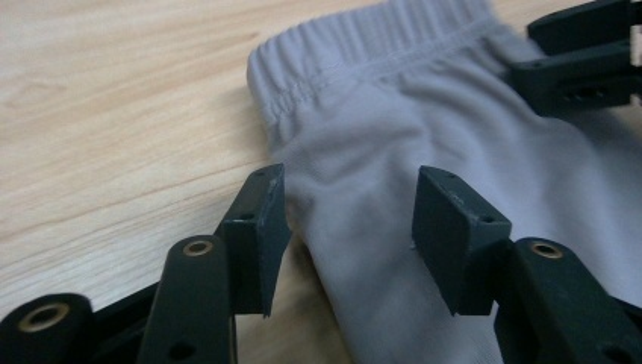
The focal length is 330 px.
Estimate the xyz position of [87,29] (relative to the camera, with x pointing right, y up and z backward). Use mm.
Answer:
(-115, 75, -160)

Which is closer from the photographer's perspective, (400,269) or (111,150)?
(400,269)

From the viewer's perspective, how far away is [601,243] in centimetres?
9.8

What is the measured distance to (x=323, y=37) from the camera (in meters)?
0.138

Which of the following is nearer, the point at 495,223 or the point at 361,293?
the point at 495,223

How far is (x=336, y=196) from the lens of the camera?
101mm

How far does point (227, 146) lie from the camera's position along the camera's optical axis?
13.8cm

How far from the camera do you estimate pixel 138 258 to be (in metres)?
0.112

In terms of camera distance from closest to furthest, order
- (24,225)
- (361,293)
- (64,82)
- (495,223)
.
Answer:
(495,223), (361,293), (24,225), (64,82)

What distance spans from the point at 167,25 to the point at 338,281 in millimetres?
158

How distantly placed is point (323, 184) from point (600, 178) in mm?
94

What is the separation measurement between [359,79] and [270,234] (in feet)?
0.269

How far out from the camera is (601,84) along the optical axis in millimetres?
130

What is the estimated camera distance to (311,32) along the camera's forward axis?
0.137 meters

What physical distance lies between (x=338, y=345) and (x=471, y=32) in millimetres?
147

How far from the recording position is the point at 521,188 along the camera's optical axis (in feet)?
0.359

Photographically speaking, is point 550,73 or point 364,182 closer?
point 364,182

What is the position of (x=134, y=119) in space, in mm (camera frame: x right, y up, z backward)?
(-80, 27, -139)

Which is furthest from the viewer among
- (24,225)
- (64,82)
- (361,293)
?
(64,82)

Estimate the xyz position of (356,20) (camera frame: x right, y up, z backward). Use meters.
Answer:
(0.016, 0.072, -0.147)

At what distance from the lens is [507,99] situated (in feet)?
0.438

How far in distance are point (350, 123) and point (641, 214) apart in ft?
0.320

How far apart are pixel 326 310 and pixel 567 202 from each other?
0.086 m
